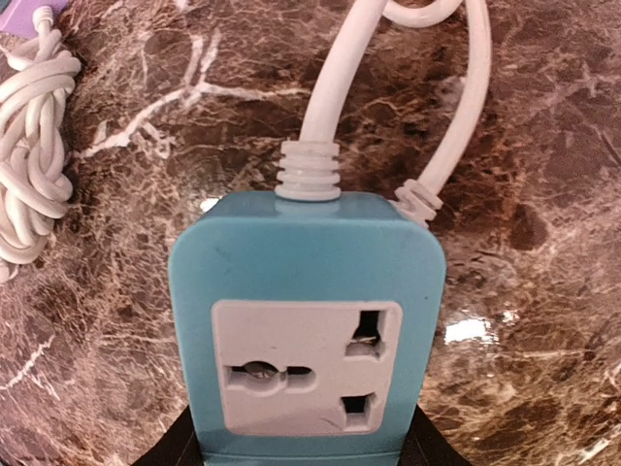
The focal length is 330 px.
Operator: how much to move the arm left or right and up or down so it lines up with the teal socket block located at (x=262, y=247)
Answer in a sentence.
Robot: To face the teal socket block located at (x=262, y=247) head-on, the hand should translate 7 mm to the left and 60 mm up.
Operator: Based on the wrist camera, what up or down move of the end effector aligns it with the blue plug located at (x=307, y=303)? Answer in a sentence.
Robot: The up/down move of the end effector in its own frame that lines it up with the blue plug located at (x=307, y=303) is 50 mm up.
